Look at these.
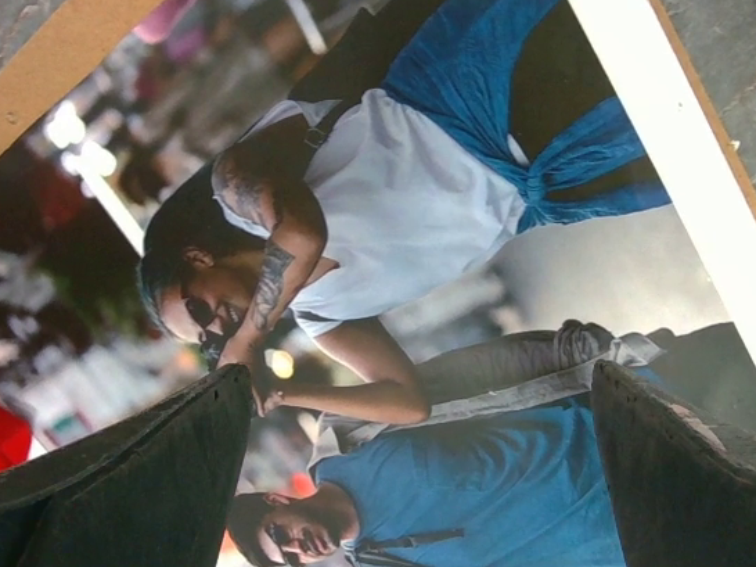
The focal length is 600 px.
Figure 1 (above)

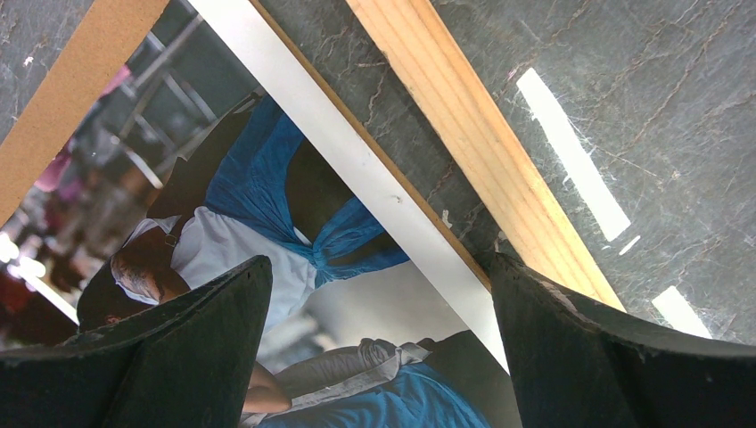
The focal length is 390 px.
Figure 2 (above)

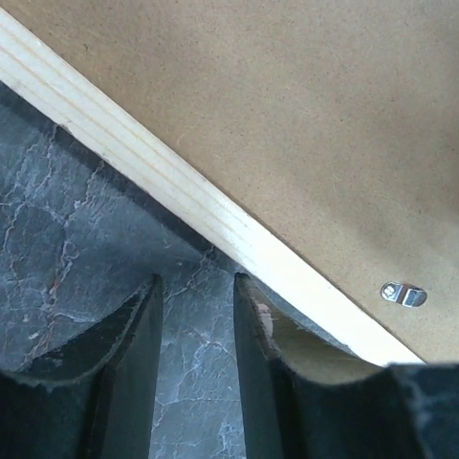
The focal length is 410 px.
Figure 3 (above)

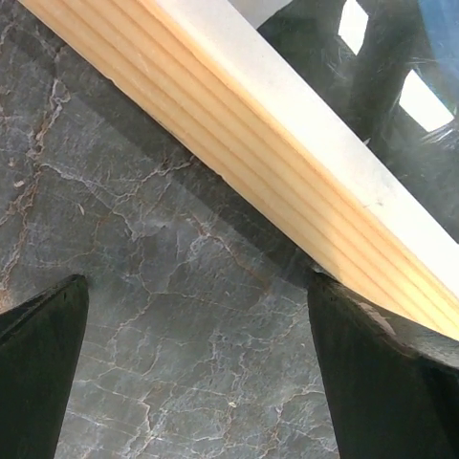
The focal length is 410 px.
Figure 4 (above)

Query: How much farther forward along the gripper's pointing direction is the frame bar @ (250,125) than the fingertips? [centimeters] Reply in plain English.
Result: The gripper's remaining advance to be level with the frame bar @ (250,125) is 1.3cm.
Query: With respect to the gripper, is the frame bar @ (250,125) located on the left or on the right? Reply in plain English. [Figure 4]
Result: Measured against the claw, the frame bar @ (250,125) lies right.
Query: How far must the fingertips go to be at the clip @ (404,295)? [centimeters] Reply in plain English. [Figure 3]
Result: The clip @ (404,295) is located 8.9cm from the end effector's fingertips.
